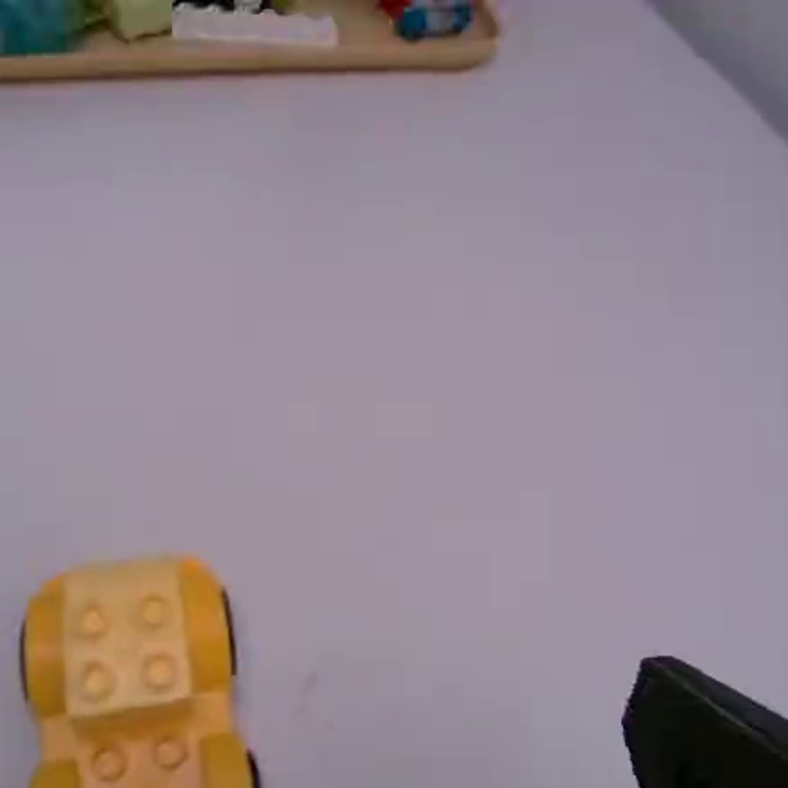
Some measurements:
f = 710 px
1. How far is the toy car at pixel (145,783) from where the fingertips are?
11.1 centimetres
